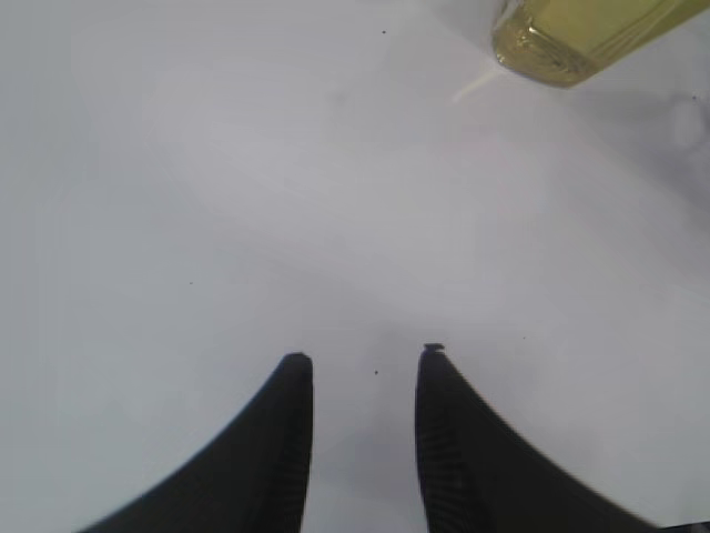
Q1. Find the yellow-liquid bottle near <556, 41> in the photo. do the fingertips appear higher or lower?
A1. lower

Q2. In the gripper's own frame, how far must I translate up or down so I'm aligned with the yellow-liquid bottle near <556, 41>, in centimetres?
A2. 7.1 cm up

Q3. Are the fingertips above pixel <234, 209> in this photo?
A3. no

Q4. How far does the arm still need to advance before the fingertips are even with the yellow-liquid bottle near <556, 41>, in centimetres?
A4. around 18.8 cm

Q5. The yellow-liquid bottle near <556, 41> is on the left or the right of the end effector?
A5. right

